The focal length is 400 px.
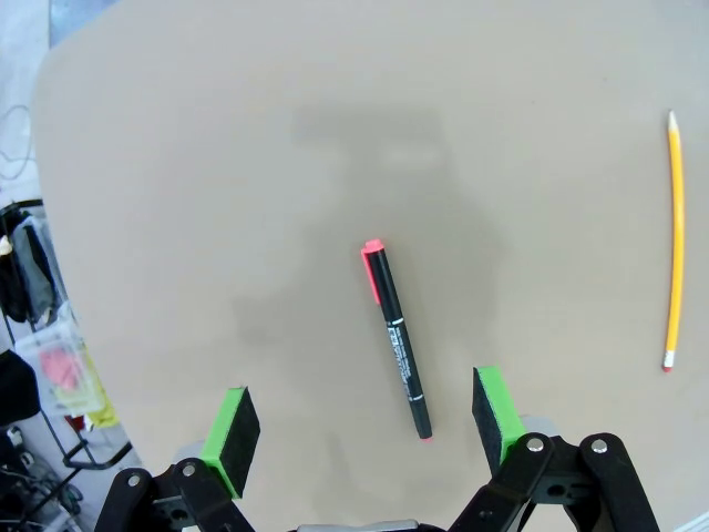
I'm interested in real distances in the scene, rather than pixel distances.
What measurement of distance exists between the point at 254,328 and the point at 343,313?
60mm

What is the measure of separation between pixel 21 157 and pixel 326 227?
185.4 centimetres

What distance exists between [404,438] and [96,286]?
0.251 m

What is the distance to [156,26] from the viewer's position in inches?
8.47

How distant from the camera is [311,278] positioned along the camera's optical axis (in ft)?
0.793

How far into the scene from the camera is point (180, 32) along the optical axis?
21.5cm

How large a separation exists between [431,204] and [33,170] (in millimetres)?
1814

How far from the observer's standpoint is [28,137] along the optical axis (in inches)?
48.98

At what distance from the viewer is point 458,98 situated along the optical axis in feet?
0.694

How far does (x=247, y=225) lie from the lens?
23.9 cm

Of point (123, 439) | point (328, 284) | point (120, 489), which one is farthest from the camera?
point (123, 439)

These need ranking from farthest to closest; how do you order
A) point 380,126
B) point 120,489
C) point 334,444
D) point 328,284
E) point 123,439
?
point 123,439
point 334,444
point 328,284
point 380,126
point 120,489

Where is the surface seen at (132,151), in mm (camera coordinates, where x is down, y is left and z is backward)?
(-84, 153, -235)

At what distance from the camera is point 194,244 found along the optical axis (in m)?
0.244

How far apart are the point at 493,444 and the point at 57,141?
34.1 cm

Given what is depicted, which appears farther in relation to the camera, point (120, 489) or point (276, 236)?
point (276, 236)

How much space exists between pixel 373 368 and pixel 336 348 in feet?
0.089

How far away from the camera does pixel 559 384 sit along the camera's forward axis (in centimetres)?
24.2

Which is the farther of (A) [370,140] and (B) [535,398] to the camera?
(B) [535,398]

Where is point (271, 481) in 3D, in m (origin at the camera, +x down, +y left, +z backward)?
(0.161, 0.066, -0.280)

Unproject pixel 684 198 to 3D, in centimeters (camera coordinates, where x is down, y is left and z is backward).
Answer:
(-5.2, -22.4, -20.6)

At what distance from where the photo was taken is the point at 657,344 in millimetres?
229

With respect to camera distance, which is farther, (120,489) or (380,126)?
(380,126)
